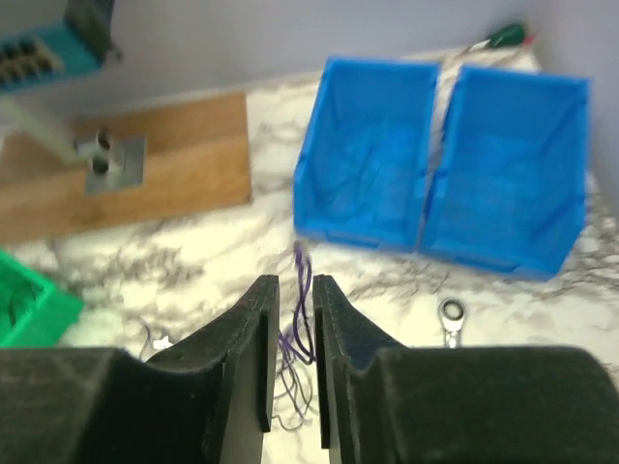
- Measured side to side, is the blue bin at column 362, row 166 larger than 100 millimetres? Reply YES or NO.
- YES.
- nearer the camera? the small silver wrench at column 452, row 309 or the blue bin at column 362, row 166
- That would be the small silver wrench.
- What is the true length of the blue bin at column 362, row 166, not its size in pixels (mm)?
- Looks like 246 millimetres.
